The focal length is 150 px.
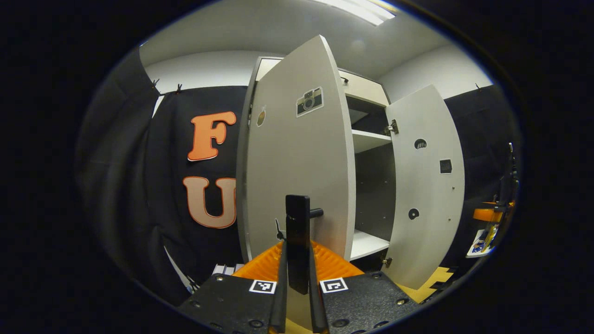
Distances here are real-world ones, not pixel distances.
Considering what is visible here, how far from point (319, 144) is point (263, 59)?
0.28m

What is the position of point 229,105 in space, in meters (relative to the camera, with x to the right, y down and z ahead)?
(-0.229, -0.250, 0.430)

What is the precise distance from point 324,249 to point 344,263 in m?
0.02

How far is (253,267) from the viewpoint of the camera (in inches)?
2.96

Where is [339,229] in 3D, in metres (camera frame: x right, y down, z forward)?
(0.033, 0.052, 0.099)

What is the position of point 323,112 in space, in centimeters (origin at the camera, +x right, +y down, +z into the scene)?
(2.3, -5.4, 11.4)

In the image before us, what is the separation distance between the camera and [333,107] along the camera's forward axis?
0.348ft

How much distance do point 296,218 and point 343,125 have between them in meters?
0.09

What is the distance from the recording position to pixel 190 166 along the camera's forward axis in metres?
0.38

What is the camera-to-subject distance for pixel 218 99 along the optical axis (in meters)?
0.42

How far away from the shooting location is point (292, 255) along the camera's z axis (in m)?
0.10

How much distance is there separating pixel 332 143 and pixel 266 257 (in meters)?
0.11

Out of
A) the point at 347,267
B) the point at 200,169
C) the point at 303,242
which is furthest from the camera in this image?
the point at 200,169

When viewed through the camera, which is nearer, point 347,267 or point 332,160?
point 347,267

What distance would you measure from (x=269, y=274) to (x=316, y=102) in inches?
6.05

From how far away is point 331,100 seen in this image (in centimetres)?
10.7

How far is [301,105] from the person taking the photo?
0.428 ft

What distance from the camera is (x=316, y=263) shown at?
81 mm

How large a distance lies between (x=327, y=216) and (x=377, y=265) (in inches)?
11.84

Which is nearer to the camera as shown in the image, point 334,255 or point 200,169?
point 334,255

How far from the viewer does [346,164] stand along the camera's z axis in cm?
10.0

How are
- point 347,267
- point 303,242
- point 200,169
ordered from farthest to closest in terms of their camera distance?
point 200,169, point 303,242, point 347,267

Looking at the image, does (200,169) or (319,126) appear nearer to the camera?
(319,126)
